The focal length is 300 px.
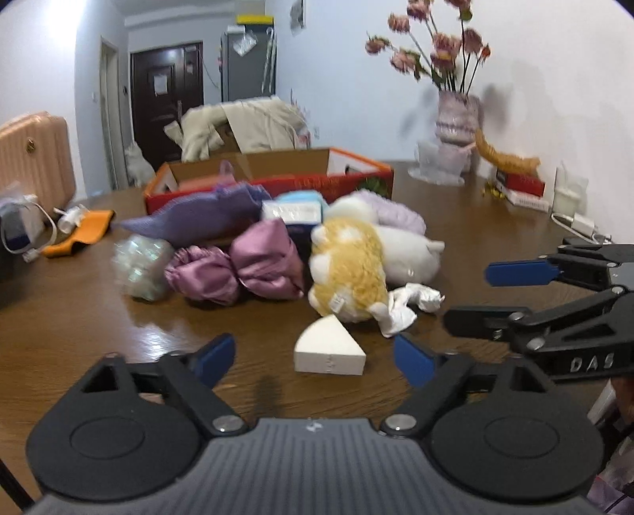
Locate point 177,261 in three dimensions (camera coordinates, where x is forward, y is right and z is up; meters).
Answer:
(0.234, -0.118, 0.003)

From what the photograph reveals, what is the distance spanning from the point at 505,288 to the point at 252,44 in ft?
10.548

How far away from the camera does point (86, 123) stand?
6.443 feet

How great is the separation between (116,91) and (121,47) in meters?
0.776

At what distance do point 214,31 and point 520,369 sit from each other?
5.083m

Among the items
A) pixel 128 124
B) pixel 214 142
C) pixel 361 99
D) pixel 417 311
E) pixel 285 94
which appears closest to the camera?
pixel 417 311

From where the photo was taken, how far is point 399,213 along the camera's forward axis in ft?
1.027

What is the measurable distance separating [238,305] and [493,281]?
20.7 cm

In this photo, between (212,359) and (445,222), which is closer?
(212,359)

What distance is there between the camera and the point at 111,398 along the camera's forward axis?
0.058m

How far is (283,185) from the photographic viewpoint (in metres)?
0.344

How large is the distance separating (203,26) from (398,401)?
5098 mm

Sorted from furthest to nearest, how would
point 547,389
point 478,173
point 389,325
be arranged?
point 478,173
point 389,325
point 547,389

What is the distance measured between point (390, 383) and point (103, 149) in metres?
3.663

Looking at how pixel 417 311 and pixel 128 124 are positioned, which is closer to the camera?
pixel 417 311

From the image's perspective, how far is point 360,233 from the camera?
241mm

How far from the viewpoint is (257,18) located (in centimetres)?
231.3

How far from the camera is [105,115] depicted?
2597 mm

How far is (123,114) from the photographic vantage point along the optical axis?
10.506 ft

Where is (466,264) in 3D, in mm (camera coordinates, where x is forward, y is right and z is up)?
(307, 172, 0)

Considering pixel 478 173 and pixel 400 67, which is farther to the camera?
pixel 478 173

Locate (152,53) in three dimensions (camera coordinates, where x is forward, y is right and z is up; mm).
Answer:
(3119, -2481, 3209)

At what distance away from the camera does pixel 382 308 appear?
200 mm
